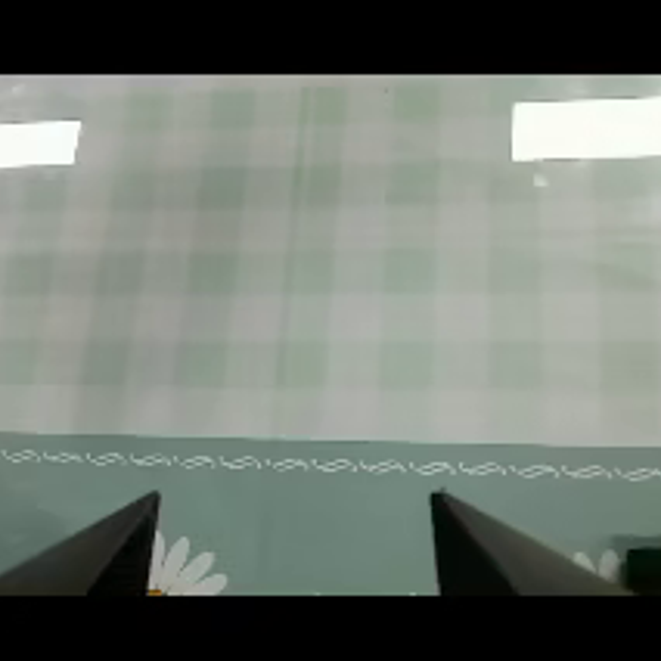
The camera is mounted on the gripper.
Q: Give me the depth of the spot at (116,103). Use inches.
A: Approximately 25.4 inches.
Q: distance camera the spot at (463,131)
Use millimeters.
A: It's about 599 millimeters away.
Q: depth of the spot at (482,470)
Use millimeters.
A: Approximately 505 millimeters.
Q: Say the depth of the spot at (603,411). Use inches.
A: Close to 20.2 inches.
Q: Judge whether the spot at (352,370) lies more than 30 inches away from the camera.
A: no
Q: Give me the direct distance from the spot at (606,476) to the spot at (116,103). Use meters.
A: Around 0.512 meters, point to point.
